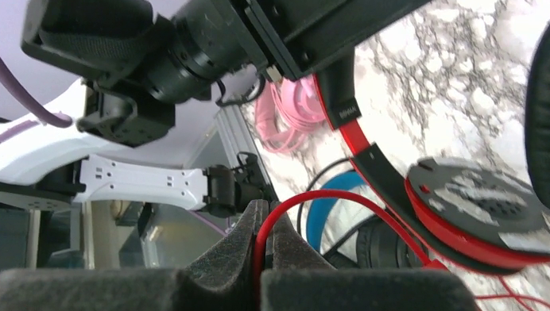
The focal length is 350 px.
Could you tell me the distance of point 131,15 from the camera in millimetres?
221

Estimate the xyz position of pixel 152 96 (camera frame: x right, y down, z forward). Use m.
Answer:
(-0.101, -0.048, 0.285)

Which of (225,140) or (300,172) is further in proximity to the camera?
(225,140)

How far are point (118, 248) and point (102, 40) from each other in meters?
2.652

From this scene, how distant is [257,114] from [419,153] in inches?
13.24

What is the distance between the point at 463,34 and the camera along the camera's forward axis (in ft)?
1.510

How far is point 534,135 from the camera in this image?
0.124m

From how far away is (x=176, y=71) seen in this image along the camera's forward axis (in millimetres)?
252

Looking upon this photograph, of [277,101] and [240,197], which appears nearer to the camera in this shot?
[277,101]

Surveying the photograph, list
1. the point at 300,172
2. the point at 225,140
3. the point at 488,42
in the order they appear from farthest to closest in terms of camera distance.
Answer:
1. the point at 225,140
2. the point at 300,172
3. the point at 488,42

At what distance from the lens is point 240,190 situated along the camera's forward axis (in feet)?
2.163

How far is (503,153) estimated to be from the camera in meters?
0.398

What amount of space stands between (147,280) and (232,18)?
0.623 ft

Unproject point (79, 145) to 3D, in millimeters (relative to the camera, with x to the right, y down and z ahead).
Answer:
(-195, -10, 346)

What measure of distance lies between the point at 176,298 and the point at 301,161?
61.4 cm

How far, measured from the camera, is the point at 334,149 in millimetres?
593

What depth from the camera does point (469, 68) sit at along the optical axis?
447 mm
